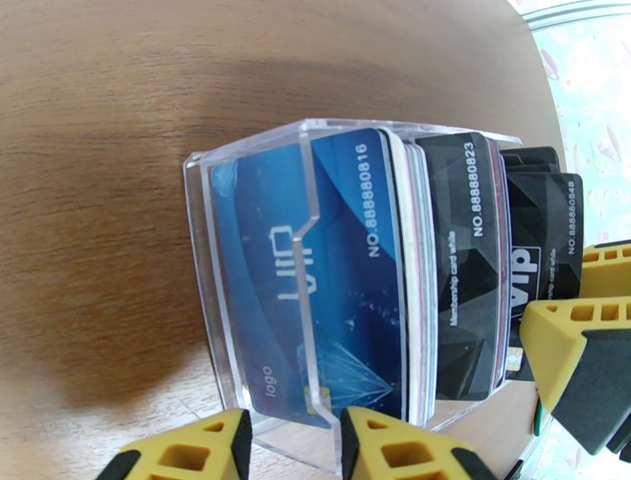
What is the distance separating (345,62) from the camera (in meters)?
0.14

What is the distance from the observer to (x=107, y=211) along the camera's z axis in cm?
8.7

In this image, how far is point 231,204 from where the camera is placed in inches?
3.53

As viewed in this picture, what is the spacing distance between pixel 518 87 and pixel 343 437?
0.36 meters

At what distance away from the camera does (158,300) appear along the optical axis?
0.10m

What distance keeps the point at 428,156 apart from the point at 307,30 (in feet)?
0.29

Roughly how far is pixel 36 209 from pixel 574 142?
0.67 meters

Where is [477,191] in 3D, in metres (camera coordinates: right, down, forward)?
(0.043, -0.013, 0.082)

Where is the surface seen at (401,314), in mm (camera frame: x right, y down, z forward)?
(20, 17, 74)

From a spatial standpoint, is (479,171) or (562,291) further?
(562,291)

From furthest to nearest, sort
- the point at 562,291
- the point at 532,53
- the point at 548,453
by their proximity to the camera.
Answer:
the point at 548,453 > the point at 532,53 > the point at 562,291

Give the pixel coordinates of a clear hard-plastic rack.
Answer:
(202, 238)

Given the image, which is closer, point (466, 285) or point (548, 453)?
point (466, 285)

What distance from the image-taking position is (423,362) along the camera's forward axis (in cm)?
7.8

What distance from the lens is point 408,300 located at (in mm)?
73

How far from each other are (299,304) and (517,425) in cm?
41.3

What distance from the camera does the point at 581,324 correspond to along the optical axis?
0.08 m

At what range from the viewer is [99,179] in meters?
0.09
